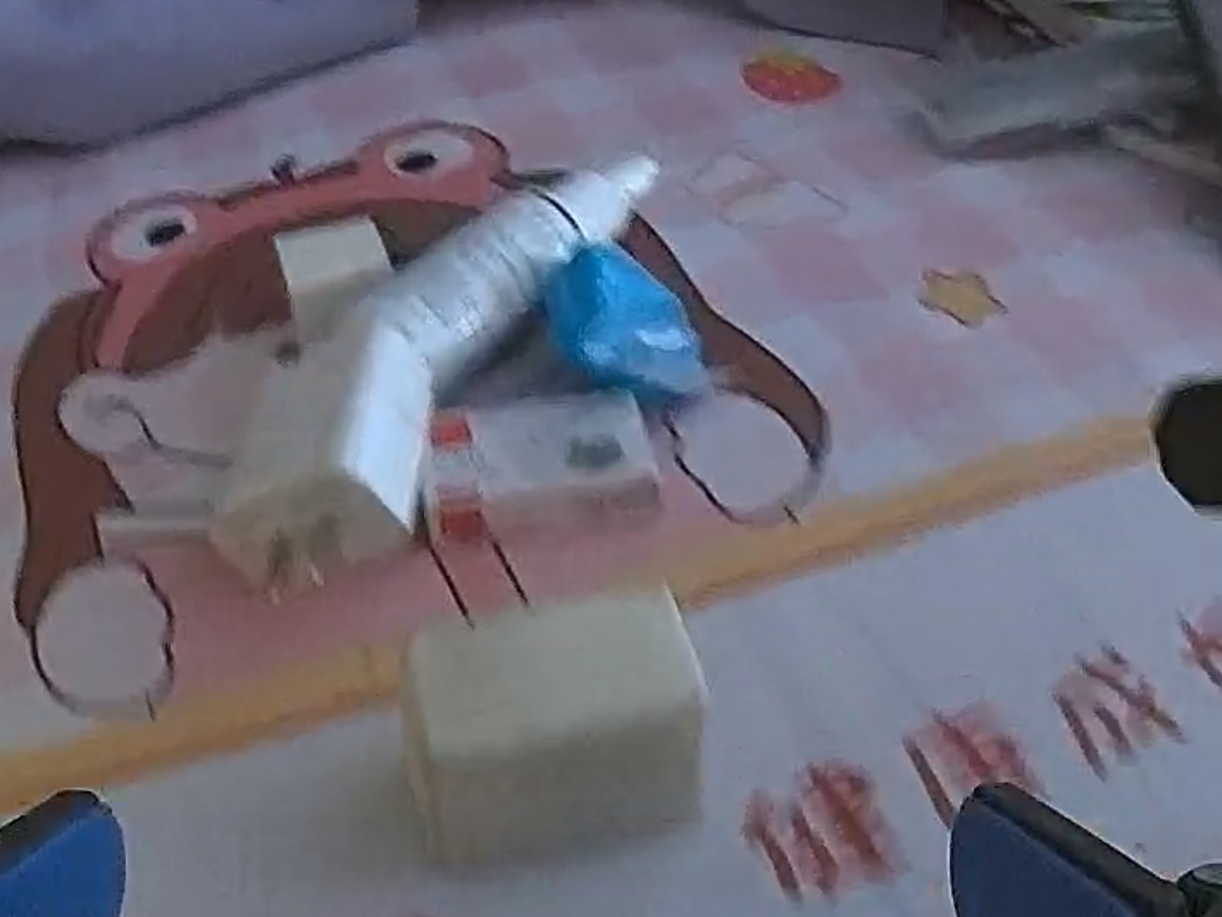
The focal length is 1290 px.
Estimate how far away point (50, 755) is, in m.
0.259
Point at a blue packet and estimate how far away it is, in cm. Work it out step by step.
Pixel: (628, 321)
Edge pixels: (556, 271), (693, 399)
Apparent size = √((693 − 556)² + (399 − 271)²) = 187 px
Actual size ≈ 4.7 cm
Depth = focal length × actual size ÷ apparent size = 1290 × 4.7 ÷ 187 = 32.4 cm
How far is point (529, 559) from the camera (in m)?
0.295
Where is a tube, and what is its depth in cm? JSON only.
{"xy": [498, 266], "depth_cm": 32.6}
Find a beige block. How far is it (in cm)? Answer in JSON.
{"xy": [554, 735], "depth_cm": 21.9}
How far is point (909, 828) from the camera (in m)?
0.243
